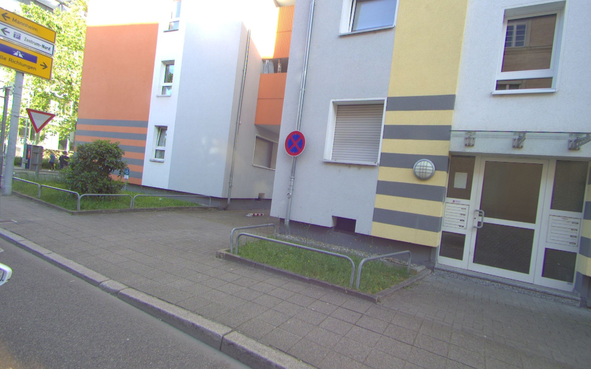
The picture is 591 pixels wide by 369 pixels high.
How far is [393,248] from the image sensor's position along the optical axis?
6203mm

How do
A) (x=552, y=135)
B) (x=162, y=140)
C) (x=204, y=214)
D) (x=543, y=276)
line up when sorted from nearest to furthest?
(x=552, y=135) → (x=543, y=276) → (x=204, y=214) → (x=162, y=140)

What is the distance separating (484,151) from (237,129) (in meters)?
8.90

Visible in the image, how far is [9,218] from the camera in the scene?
6.99 metres

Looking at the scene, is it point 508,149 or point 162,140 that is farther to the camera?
point 162,140

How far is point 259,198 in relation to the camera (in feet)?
48.4

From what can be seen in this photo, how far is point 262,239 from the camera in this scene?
743 cm

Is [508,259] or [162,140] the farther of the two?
[162,140]

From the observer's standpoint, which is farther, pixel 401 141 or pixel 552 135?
pixel 401 141

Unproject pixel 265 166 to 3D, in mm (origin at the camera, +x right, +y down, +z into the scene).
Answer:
(-1554, -1259, 15069)

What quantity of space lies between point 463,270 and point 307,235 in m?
3.27

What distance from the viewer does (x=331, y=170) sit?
22.4 ft

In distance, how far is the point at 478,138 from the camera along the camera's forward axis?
5467 mm

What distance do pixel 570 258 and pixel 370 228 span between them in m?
3.31

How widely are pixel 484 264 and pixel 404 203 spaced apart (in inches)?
70.6

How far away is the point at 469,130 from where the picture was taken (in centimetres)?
556

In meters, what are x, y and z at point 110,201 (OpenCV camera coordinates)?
(-5.85, 0.26, 9.50)

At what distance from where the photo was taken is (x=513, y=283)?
17.2ft

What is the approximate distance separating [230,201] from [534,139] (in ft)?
32.4

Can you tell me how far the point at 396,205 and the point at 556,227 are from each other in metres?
2.62

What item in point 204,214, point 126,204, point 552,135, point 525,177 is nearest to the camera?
point 552,135

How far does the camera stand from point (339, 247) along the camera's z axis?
22.0 ft

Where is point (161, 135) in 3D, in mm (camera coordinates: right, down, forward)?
(-6207, -2513, 13912)
